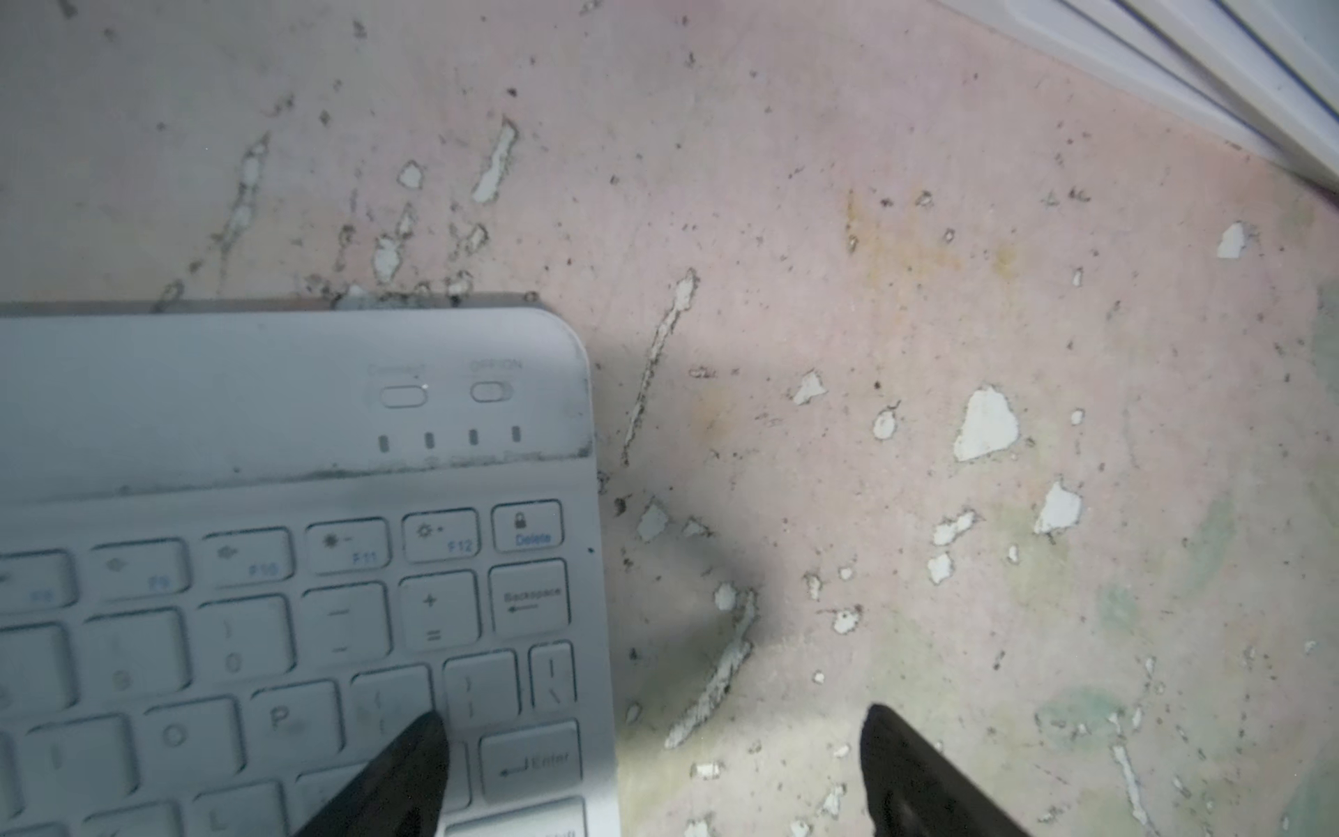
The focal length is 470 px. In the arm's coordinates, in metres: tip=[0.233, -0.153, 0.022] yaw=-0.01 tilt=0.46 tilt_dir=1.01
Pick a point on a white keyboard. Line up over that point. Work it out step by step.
White keyboard: pixel (234, 635)
Spot straight below the gripper: (646, 666)
Error right in the image ≈ -0.078 m
Error up in the image ≈ 0.016 m
Image right, in the arm's axes = (cos(yaw), sin(yaw)) = (cos(-0.01), sin(-0.01)) = (1.000, -0.010)
Image up, in the arm's axes = (-sin(yaw), cos(yaw)) = (0.010, 1.000)
Move = error right × image right + error up × image up = -0.078 × (1.000, -0.010) + 0.016 × (0.010, 1.000) = (-0.078, 0.017) m
Goal = tip + move = (0.233, -0.153) + (-0.078, 0.017) = (0.155, -0.136) m
Length of the move = √((-0.078)² + 0.017²) = 0.080 m
Lined up to begin with (within 0.02 m)? 0.080 ≥ 0.02, so no
